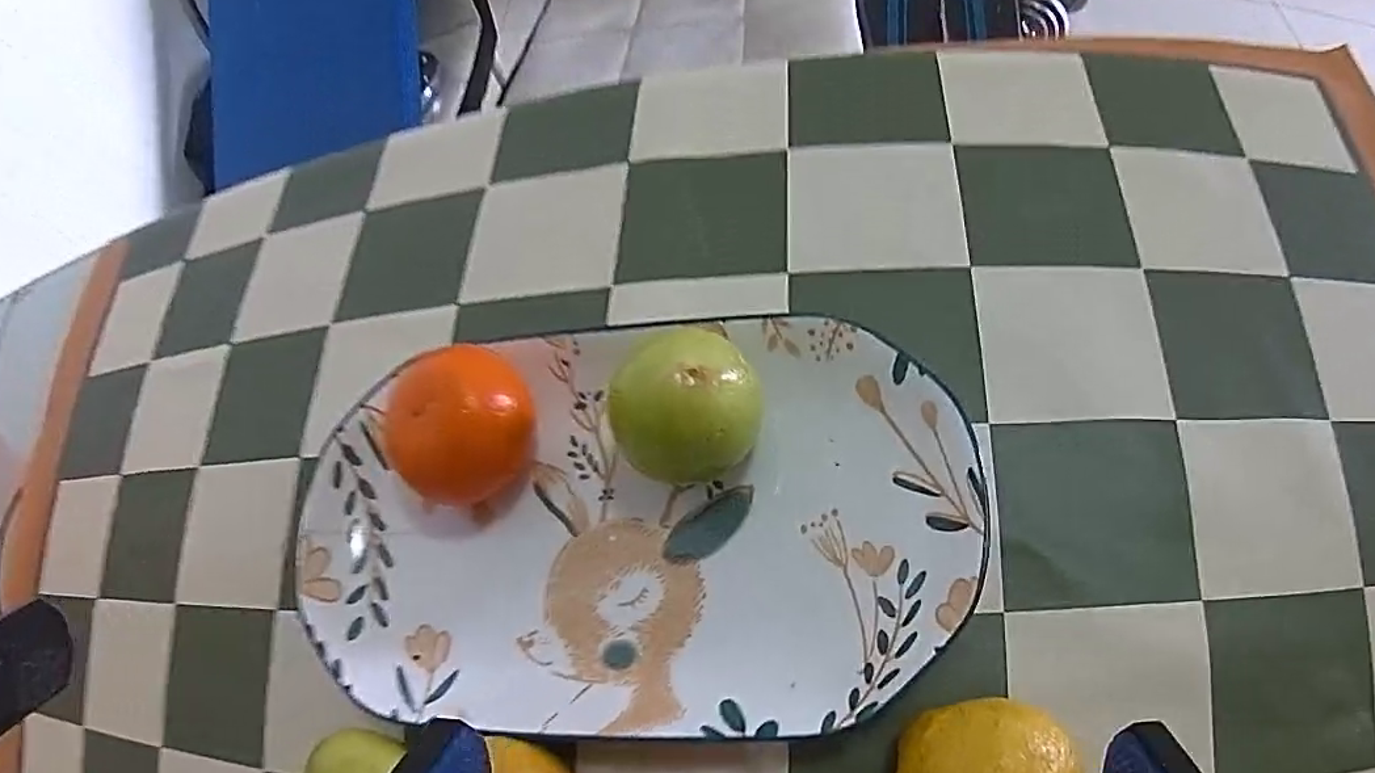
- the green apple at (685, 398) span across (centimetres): 5
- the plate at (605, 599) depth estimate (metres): 0.29
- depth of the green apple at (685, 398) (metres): 0.26
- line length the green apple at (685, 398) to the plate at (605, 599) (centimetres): 9
